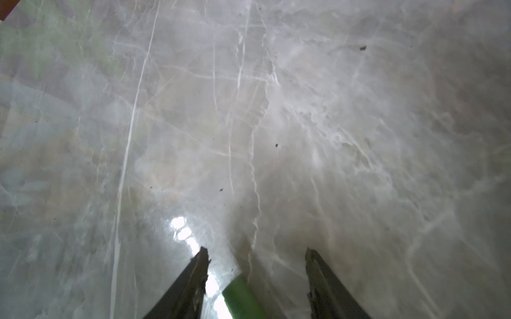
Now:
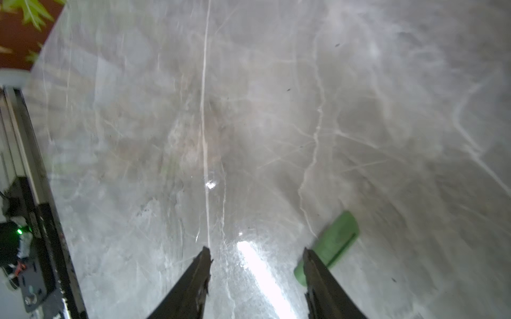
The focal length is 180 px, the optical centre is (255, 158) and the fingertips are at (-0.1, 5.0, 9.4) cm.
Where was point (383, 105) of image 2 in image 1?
[327, 230]
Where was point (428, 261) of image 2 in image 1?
out of view
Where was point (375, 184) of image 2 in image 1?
out of view
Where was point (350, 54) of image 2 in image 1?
[291, 159]
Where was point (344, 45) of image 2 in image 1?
[284, 147]
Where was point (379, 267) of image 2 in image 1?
out of view
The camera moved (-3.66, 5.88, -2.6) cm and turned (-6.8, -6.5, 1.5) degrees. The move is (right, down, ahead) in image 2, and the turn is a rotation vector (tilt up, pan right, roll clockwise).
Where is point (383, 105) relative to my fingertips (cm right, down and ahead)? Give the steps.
Same point in image 1: (327, 230)
Lens distortion: small
Without the rotation = (327, 230) rotated by (6.8, 6.5, -1.5) degrees = (350, 207)
Parallax in y = 207 − 105 = 102 px
Pixels from centre = 207 − 158 = 49 px
Depth = (focal length × move down − pixels from centre × move ahead) ÷ parallax = (180 × 5.88 − 49 × (-2.6)) ÷ 102 = (1058.4 − (-127.4)) ÷ 102 = 1185.8 ÷ 102 = 11.6 cm
Right of the camera ≈ 8.3 cm
Down from the camera ≈ -3.3 cm
Offset = (right, down, depth) − fingertips = (8.3, -3.3, 11.6) − (-0.1, 5.0, 9.4) = (8.4, -8.3, 2.2) cm
Between the fingers? no
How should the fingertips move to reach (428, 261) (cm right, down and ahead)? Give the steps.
Same point in image 1: out of view, so can't triangulate
Depth ≈ 11.1 cm
Right of the camera ≈ 10.7 cm
Down from the camera ≈ 6.0 cm
Offset = (right, down, depth) − fingertips = (10.7, 6.0, 11.1) − (-0.1, 5.0, 9.4) = (10.8, 1.0, 1.7) cm
Between the fingers? no
